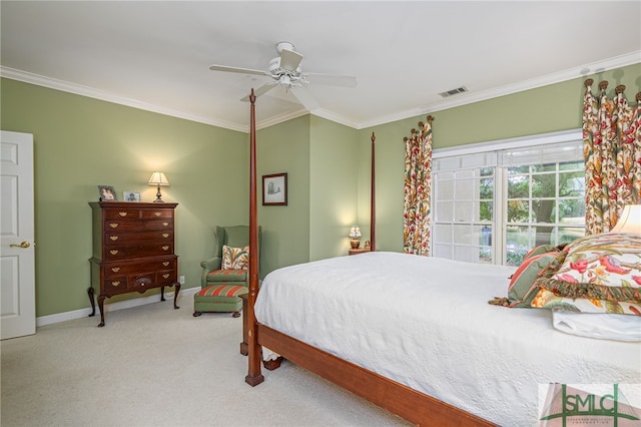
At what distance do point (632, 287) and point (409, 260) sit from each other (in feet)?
5.78

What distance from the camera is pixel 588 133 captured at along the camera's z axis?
3020mm

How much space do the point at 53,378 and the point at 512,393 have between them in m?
3.15

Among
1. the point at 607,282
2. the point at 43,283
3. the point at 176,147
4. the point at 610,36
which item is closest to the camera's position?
the point at 607,282

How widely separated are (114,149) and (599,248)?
4803 mm

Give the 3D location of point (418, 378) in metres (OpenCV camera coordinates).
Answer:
(0.47, 0.79, 1.42)

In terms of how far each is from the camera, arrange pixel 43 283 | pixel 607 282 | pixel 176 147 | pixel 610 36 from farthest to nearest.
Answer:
pixel 176 147 > pixel 43 283 > pixel 610 36 > pixel 607 282

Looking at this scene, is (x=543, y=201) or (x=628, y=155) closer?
(x=628, y=155)

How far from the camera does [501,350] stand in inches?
47.3

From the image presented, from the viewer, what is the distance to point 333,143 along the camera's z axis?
464cm

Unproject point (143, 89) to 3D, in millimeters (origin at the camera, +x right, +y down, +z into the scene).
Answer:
(-2184, -1528, 3658)

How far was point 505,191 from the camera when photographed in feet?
12.1

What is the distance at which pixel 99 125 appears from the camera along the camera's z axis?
3773 mm

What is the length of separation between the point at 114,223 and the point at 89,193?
0.66 meters

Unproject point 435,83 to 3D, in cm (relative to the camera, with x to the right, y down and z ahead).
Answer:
(134, -152, 346)

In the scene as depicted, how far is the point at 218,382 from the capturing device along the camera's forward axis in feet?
7.49

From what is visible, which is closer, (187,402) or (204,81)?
(187,402)

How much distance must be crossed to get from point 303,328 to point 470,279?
118 cm

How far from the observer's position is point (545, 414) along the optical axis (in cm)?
109

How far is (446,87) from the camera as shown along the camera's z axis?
11.7ft

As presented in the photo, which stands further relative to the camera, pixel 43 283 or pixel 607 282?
pixel 43 283

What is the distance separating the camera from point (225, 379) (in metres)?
2.32

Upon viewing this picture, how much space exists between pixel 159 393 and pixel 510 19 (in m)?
3.87
